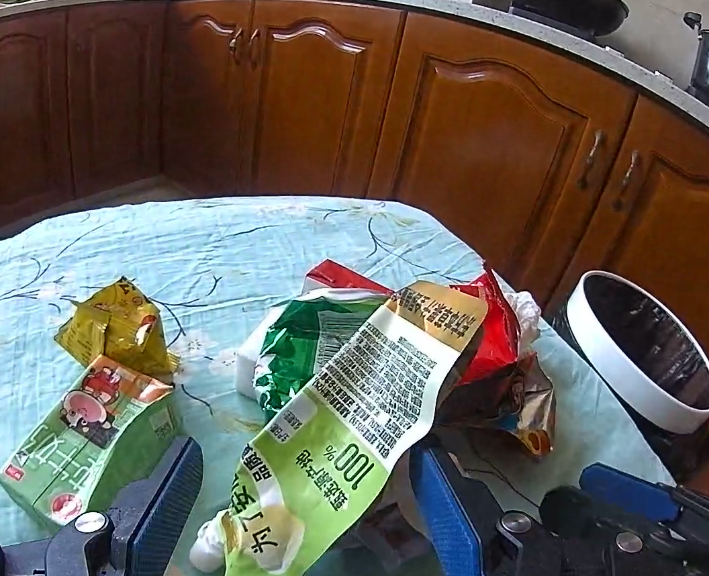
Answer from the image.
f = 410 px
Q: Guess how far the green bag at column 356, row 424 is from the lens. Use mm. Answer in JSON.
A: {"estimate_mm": 121}
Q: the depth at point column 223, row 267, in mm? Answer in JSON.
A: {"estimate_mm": 309}
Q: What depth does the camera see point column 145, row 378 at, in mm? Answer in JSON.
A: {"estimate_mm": 173}
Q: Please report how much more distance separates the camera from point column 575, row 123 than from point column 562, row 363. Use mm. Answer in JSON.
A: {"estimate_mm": 295}
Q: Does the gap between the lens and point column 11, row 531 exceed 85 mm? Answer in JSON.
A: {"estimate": true}
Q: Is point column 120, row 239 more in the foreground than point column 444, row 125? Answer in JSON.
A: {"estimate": true}
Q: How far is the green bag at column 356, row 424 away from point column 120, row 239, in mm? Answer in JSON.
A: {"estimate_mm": 286}
